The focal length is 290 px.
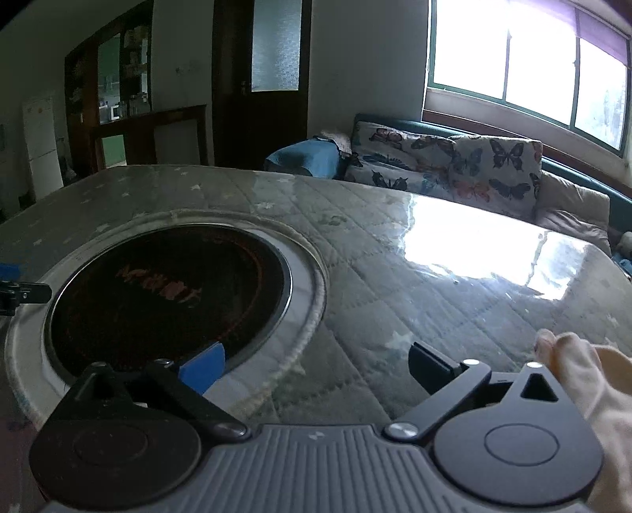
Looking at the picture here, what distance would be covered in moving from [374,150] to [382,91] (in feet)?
1.623

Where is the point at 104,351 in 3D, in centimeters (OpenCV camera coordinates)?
(-15.4, 5.6, 16.7)

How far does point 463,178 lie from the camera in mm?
1427

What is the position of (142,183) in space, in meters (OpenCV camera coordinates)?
(-0.343, -0.178, 0.482)

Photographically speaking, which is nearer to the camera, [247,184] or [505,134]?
[247,184]

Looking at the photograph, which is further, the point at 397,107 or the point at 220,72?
the point at 220,72

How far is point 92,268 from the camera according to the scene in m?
0.252

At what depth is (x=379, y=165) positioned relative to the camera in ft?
4.935

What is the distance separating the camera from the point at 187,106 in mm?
2093

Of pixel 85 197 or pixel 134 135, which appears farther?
pixel 134 135

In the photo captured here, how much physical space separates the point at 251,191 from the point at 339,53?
1.777 meters

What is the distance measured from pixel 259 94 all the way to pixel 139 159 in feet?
4.737

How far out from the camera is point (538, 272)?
0.902ft

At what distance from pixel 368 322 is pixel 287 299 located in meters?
0.065

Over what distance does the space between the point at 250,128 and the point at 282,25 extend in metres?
1.009

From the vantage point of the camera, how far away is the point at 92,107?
2708mm

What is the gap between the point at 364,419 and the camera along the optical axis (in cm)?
14.2

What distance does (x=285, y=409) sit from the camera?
0.481 feet

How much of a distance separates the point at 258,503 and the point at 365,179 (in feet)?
5.130

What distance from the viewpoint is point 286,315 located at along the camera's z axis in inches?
8.33

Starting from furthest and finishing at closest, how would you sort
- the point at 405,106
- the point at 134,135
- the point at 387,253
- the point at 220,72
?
the point at 134,135 > the point at 220,72 > the point at 405,106 > the point at 387,253

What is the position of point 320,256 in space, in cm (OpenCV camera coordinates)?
(0.4, -1.7, 27.7)

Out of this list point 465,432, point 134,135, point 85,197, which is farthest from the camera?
point 134,135
